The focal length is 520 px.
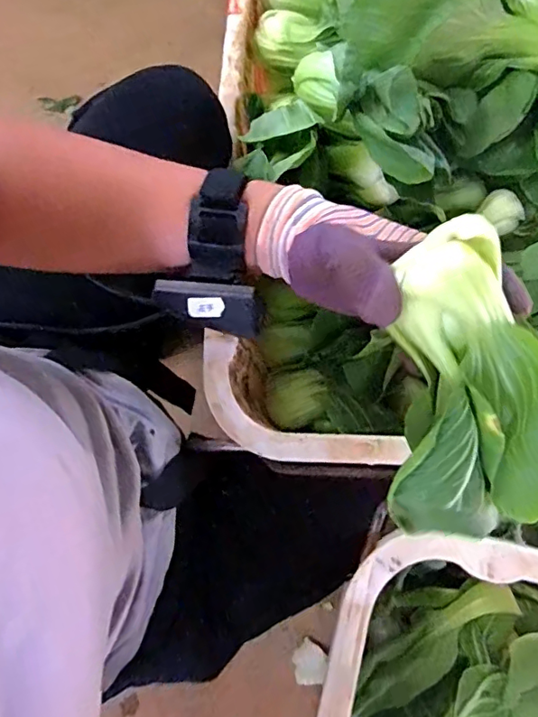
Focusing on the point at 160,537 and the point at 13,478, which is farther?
the point at 160,537

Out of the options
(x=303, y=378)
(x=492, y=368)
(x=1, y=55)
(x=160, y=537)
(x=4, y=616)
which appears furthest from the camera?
(x=1, y=55)

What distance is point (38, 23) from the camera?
103.8 cm

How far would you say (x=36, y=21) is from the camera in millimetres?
1038

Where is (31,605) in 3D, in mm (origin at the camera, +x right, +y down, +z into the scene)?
(-95, 99, 235)

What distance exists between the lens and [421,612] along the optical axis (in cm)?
49.4

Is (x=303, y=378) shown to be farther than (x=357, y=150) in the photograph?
Yes

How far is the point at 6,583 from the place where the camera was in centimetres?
22.8

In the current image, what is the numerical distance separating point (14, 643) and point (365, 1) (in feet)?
1.630

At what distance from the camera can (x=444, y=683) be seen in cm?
47.8

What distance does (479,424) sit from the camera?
256mm

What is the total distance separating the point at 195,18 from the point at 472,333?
1026 millimetres

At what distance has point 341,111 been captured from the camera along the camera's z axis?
16.25 inches

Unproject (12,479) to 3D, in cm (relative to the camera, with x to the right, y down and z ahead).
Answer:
(-10.5, 4.9, 23.7)

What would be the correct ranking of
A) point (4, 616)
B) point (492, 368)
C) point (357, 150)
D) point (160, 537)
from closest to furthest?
point (4, 616) → point (492, 368) → point (160, 537) → point (357, 150)

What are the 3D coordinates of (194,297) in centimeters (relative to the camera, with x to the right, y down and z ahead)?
(-4.4, -4.1, 33.7)

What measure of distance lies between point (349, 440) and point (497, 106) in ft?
1.111

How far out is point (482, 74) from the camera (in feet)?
1.457

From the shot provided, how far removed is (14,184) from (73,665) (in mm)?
244

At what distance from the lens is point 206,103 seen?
471 mm

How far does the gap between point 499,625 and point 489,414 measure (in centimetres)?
31.4

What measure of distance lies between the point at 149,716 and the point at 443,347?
0.750m

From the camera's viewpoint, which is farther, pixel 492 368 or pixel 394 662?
pixel 394 662
